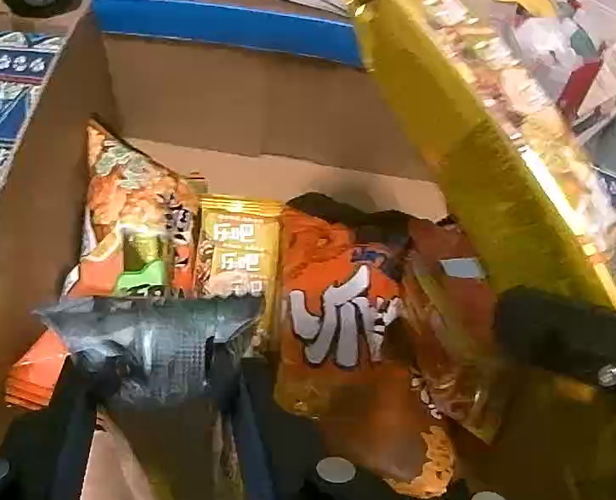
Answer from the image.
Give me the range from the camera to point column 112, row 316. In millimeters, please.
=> 98 millimeters, roughly.
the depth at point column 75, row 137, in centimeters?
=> Maybe 23.1 centimeters.
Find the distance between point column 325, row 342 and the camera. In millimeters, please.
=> Maybe 211 millimeters.
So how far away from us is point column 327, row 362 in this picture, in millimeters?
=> 208 millimeters, roughly.
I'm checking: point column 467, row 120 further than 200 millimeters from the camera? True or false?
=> false
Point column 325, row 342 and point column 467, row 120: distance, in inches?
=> Best guess: 4.6 inches.
